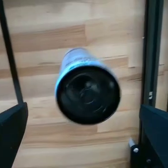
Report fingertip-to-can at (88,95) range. 0.021 metres
